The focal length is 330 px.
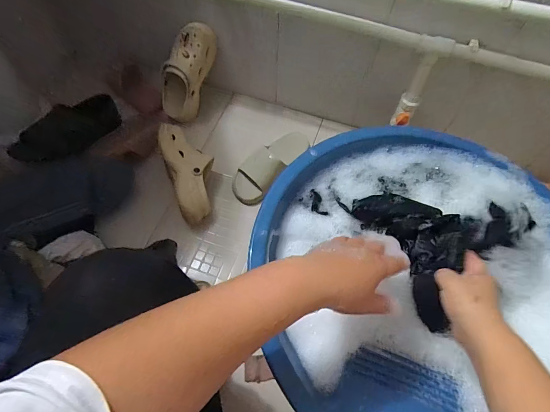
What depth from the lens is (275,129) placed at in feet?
3.456

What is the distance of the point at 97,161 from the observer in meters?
0.883

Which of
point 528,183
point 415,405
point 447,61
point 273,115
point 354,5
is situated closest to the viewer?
point 415,405

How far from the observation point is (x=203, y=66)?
0.925m

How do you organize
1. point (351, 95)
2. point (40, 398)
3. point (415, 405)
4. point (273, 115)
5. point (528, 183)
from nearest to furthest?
point (40, 398) → point (415, 405) → point (528, 183) → point (351, 95) → point (273, 115)

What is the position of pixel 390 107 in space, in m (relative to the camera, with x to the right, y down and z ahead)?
(0.311, -0.263, 0.897)

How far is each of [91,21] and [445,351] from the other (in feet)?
3.758

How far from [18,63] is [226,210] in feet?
1.942

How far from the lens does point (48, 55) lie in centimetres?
85.7

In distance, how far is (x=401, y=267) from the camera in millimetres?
364

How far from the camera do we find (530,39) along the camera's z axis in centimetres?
72.6

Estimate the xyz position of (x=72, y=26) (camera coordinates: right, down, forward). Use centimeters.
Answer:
(-54.8, -48.6, 90.7)

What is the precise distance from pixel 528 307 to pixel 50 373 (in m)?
0.537

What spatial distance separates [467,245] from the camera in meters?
0.464

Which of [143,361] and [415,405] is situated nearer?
[143,361]

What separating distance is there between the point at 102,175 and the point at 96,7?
495mm

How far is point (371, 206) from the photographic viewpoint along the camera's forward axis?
19.31 inches

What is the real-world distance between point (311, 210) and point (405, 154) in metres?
0.197

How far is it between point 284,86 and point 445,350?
0.818m

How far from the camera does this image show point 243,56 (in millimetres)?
932

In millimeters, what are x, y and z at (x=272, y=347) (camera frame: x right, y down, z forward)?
(-3, 160, 378)

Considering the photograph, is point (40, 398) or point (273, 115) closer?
point (40, 398)

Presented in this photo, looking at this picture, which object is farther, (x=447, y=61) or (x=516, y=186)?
(x=447, y=61)
